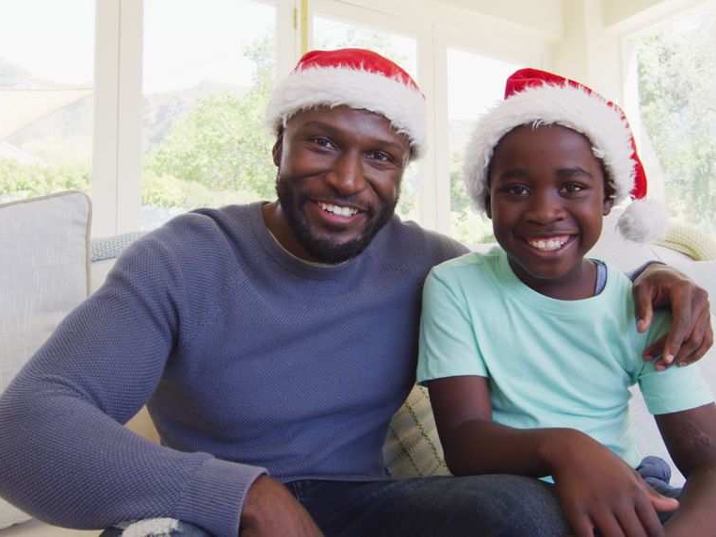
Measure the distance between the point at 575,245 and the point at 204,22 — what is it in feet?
12.3

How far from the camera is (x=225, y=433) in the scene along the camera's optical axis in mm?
1037

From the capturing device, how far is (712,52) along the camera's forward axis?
4810mm

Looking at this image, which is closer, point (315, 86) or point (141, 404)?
point (141, 404)

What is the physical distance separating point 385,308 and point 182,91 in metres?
3.40

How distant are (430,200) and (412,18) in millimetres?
1303

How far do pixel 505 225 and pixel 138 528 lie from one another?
632 mm

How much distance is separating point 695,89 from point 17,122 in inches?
174

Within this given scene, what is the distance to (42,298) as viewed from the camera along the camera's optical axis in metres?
1.35

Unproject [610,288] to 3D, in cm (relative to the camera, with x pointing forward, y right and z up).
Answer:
(107, 40, -3)

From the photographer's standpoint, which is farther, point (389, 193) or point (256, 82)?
point (256, 82)

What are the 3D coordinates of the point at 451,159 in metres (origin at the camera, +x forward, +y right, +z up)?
(5.14, 0.69, 0.80)

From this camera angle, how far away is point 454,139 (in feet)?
16.9

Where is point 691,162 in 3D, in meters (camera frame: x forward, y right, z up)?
(4.98, 2.43, 0.78)

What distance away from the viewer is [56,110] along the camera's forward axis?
151 inches

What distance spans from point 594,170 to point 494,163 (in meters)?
0.15

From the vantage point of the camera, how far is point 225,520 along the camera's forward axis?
2.37 ft

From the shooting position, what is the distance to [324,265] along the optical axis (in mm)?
1105

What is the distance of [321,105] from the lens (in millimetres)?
1119

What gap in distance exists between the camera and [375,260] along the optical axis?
1.18m

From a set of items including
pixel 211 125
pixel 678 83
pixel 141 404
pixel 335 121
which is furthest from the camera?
pixel 678 83

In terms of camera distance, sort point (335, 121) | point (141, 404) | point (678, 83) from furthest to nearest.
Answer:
1. point (678, 83)
2. point (335, 121)
3. point (141, 404)

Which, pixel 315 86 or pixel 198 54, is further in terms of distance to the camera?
pixel 198 54
